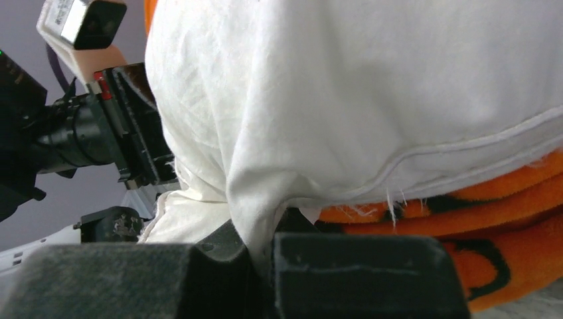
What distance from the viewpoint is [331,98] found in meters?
0.091

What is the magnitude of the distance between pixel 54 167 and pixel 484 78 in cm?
32.6

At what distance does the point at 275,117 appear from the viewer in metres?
0.087

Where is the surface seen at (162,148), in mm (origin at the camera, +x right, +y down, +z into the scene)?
(-104, -8, 242)

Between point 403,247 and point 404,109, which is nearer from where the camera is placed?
point 403,247

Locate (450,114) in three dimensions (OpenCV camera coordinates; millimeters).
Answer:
(55, -15, 95)

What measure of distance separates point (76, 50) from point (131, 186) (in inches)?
4.29

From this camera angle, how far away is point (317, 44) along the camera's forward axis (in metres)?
0.087

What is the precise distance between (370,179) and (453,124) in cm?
3.3

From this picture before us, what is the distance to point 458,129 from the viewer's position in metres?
0.097

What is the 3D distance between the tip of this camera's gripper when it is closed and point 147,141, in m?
0.141

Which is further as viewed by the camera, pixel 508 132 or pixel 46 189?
pixel 46 189

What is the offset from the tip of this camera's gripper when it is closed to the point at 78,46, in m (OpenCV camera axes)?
(-0.145, -0.100, 0.058)

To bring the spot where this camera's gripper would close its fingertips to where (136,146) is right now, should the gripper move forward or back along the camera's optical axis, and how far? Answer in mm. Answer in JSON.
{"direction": "forward", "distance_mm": 89}

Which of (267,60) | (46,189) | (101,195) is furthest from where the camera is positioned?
(101,195)

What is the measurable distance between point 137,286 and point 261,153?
6.0 cm

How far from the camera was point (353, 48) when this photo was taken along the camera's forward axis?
90mm

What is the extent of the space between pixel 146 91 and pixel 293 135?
0.600ft

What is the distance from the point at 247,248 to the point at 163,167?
19.6 centimetres

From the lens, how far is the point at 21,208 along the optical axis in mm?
569

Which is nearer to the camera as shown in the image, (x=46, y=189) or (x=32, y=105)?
(x=32, y=105)

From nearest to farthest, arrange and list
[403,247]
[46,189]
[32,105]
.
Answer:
[403,247] → [32,105] → [46,189]

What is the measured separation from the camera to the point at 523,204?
0.444ft

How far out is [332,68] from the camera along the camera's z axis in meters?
0.090

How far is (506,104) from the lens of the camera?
0.311 ft

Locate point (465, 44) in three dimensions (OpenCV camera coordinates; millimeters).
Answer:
(57, -36, 91)

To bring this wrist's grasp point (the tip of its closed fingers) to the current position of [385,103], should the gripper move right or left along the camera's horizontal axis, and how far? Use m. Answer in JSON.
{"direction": "right", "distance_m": 0.038}
